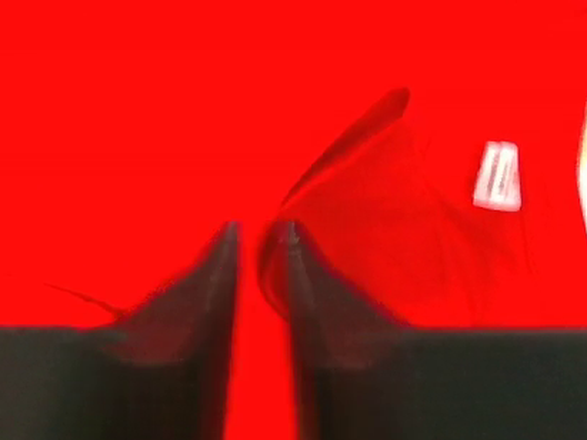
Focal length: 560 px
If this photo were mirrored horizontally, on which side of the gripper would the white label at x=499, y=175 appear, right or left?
left
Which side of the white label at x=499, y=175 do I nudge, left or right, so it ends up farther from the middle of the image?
left
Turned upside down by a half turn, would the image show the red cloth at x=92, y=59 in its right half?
yes
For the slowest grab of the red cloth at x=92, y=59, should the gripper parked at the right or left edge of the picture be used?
right
